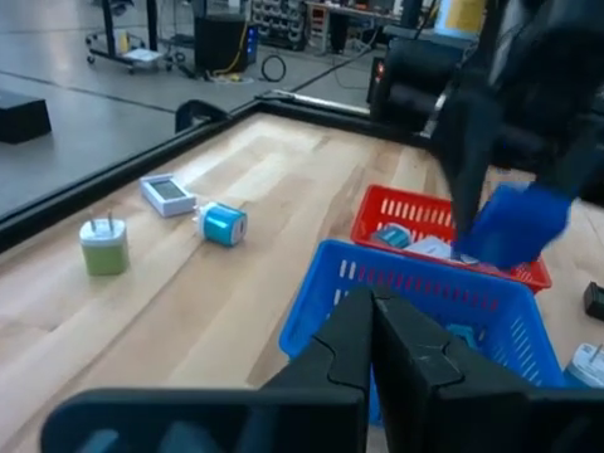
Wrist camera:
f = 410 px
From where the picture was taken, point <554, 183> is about 212 mm away.
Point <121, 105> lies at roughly 3248 mm from the camera.
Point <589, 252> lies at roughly 444 mm from the camera.
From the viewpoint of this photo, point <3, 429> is 221 mm away.
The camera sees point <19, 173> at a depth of 2163 mm.
